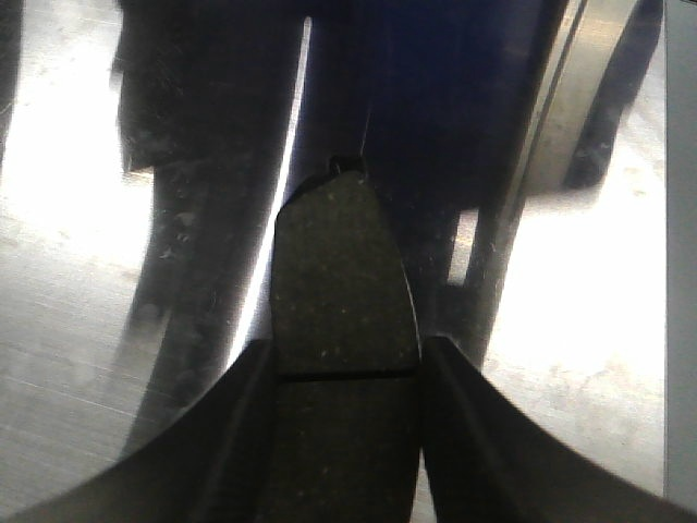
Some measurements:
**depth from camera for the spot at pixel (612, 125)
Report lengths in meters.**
0.351 meters

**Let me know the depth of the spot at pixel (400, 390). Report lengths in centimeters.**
12.3 centimeters

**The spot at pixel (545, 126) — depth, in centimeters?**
35.3 centimeters

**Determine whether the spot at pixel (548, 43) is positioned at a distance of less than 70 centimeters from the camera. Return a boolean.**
True

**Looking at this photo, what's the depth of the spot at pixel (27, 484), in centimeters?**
25.5 centimeters

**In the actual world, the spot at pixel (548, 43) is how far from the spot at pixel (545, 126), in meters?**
0.077 meters

